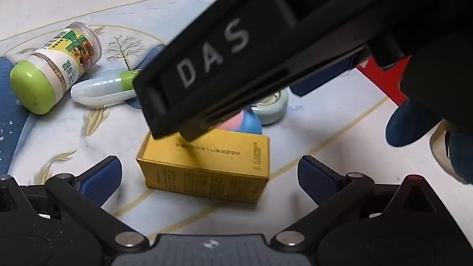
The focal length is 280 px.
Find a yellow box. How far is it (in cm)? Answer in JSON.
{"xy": [222, 165], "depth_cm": 14.2}
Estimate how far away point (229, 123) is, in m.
0.169
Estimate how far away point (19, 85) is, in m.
0.168
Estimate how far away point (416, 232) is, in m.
0.050
